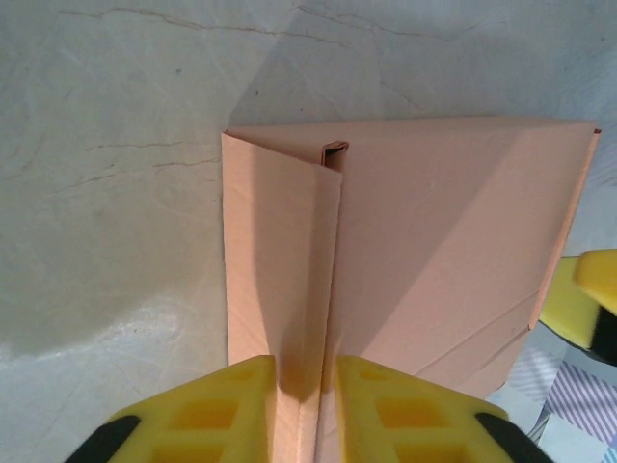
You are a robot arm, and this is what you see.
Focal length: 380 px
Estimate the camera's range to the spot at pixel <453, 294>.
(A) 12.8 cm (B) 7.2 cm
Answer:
A
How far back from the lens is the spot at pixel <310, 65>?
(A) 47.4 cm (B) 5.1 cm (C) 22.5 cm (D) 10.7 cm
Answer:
D
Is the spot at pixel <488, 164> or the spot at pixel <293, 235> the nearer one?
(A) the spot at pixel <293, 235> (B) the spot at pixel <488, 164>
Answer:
A
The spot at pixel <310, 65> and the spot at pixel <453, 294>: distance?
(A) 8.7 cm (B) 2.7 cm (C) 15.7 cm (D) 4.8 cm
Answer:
A
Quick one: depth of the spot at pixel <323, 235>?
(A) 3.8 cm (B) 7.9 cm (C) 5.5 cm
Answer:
B
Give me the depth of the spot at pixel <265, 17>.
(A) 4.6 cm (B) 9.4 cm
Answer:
B
